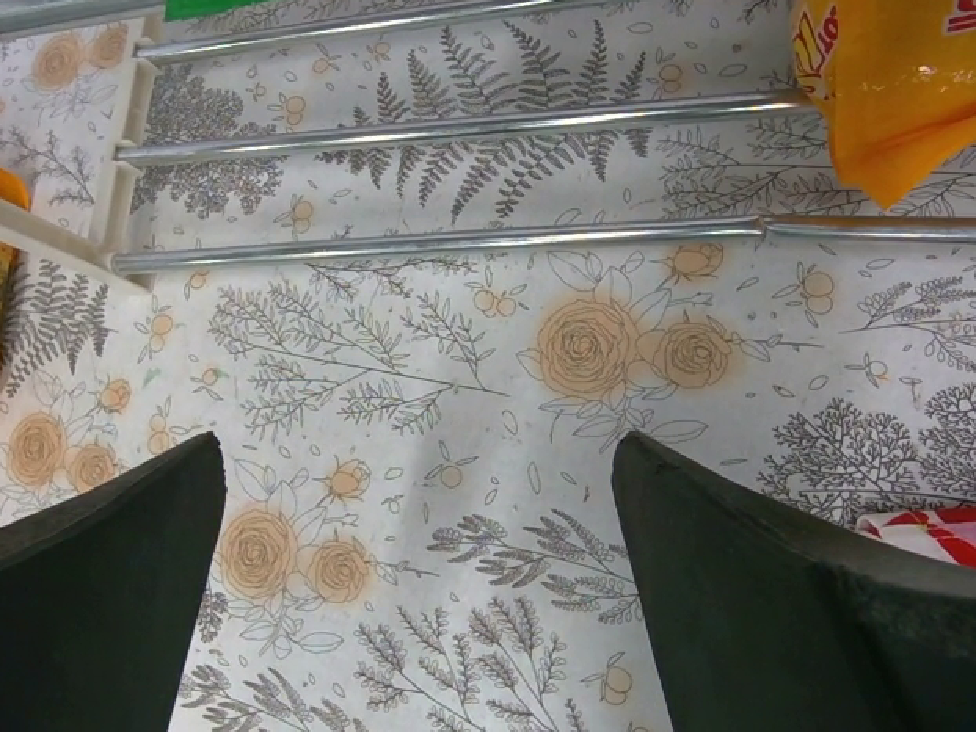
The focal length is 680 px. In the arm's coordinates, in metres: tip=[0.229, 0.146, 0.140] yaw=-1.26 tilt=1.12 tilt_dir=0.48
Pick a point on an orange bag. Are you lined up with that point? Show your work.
Orange bag: pixel (948, 66)
Where the gripper would land if lowered vertically: (531, 477)
Offset right in the image ≈ 0.128 m
Offset up in the image ≈ 0.098 m
Image right, in the arm's axes = (cos(yaw), sin(yaw)) = (cos(-1.26), sin(-1.26)) = (0.306, -0.952)
Image up, in the arm's axes = (-sin(yaw), cos(yaw)) = (0.952, 0.306)
Move = offset right × image right + offset up × image up = 0.128 × (0.306, -0.952) + 0.098 × (0.952, 0.306) = (0.132, -0.092) m
New position = tip + move = (0.229, 0.146) + (0.132, -0.092) = (0.361, 0.054) m
Length of the move = √(0.132² + (-0.092)²) = 0.161 m
Lined up (within 0.02 m)? 0.161 ≥ 0.02, so no
